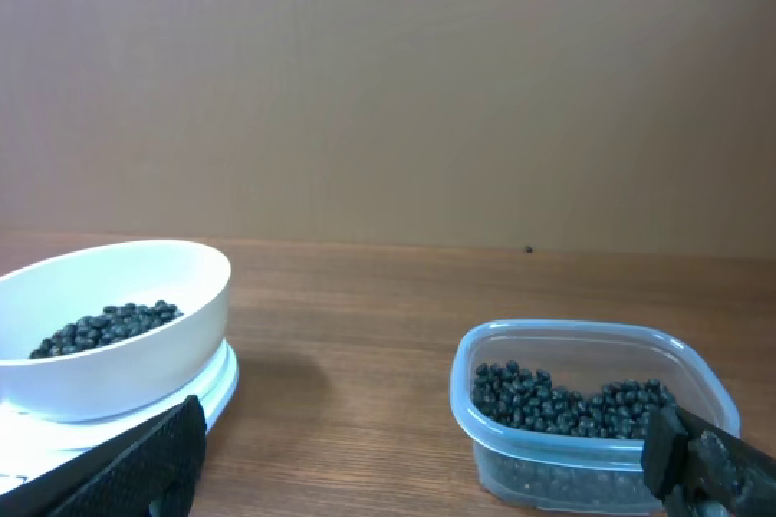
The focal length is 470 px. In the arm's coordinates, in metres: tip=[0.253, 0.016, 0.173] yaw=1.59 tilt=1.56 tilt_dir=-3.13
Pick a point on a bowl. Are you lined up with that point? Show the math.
Bowl: pixel (97, 382)
Going straight down, the gripper lands: below the picture
Gap right in the picture ≈ -0.193 m
Gap up in the picture ≈ 0.138 m
Picture right, in the arm's axes = (cos(yaw), sin(yaw)) = (cos(1.59), sin(1.59)) = (-0.019, 1.000)
Picture up, in the arm's axes = (-sin(yaw), cos(yaw)) = (-1.000, -0.019)
Move = gap right × picture right + gap up × picture up = -0.193 × (-0.019, 1.000) + 0.138 × (-1.000, -0.019) = (-0.134, -0.196) m
Target = tip + move = (0.253, 0.016) + (-0.134, -0.196) = (0.119, -0.180) m
Length of the move = √((-0.134)² + (-0.196)²) = 0.237 m
Lined up (within 0.02 m)? 0.237 ≥ 0.02, so no
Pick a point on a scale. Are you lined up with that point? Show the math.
Scale: pixel (26, 444)
Going straight down, the gripper lands: below the picture
Gap right in the picture ≈ -0.254 m
Gap up in the picture ≈ 0.140 m
Picture right, in the arm's axes = (cos(yaw), sin(yaw)) = (cos(1.59), sin(1.59)) = (-0.019, 1.000)
Picture up, in the arm's axes = (-sin(yaw), cos(yaw)) = (-1.000, -0.019)
Move = gap right × picture right + gap up × picture up = -0.254 × (-0.019, 1.000) + 0.140 × (-1.000, -0.019) = (-0.135, -0.257) m
Target = tip + move = (0.253, 0.016) + (-0.135, -0.257) = (0.118, -0.241) m
Length of the move = √((-0.135)² + (-0.257)²) = 0.290 m
Lined up (within 0.02 m)? 0.290 ≥ 0.02, so no
